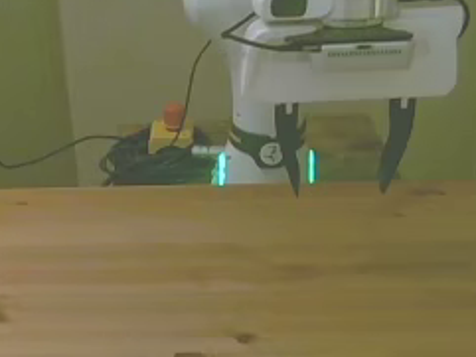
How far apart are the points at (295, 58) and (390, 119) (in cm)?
11.2
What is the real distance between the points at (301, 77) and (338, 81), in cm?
3.5
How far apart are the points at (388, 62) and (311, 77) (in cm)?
7.0
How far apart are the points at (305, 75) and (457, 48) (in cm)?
13.6
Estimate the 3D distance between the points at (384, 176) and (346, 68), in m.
0.12
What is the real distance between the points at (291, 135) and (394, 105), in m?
0.10
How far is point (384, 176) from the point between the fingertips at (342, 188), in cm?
4.1
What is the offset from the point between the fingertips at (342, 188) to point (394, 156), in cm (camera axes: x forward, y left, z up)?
-2.8, -4.3, 2.9
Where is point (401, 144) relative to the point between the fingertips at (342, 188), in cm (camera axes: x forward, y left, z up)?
-3.4, -4.9, 3.9
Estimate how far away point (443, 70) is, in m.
0.71
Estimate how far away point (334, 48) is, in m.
0.71
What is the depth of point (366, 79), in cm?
71.7
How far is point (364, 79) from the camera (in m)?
0.72
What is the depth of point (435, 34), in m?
0.70
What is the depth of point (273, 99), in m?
0.73
